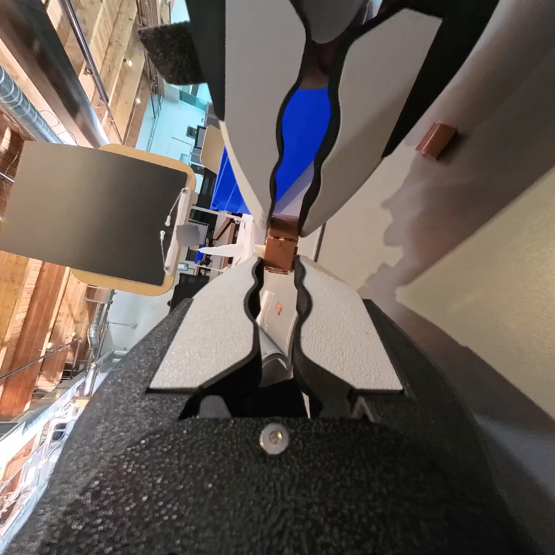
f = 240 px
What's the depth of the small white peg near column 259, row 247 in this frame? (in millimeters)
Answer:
137mm
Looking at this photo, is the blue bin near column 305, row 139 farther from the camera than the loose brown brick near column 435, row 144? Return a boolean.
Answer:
True
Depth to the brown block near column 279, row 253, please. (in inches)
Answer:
5.1in
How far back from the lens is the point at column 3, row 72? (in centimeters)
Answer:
195.2cm
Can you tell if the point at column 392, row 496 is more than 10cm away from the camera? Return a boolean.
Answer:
False
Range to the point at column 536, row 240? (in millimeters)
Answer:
92mm
